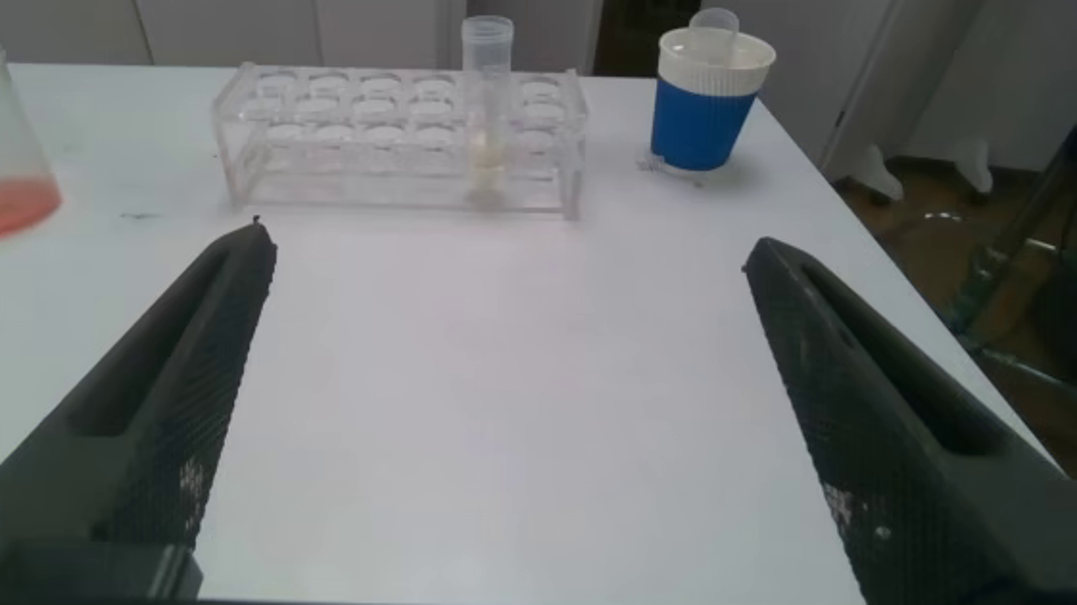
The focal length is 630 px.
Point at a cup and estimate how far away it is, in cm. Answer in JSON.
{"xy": [717, 60], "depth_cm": 42.3}
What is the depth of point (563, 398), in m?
0.311
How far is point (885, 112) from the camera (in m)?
1.637
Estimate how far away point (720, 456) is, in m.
0.286
